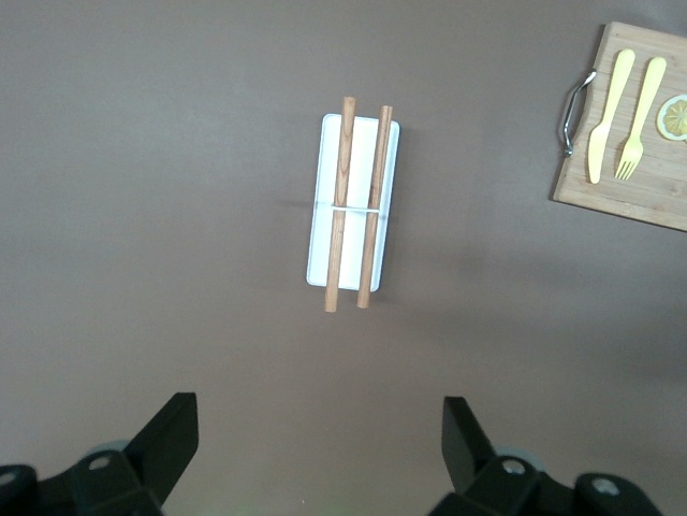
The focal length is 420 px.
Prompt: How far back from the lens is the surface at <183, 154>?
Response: 58.2 centimetres

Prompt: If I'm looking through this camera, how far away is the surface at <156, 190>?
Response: 59.1 centimetres

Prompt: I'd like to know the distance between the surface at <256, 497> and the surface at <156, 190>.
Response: 50.7 centimetres

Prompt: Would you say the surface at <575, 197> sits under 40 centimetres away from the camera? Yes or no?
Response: No

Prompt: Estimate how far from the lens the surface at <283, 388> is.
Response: 64.2 centimetres

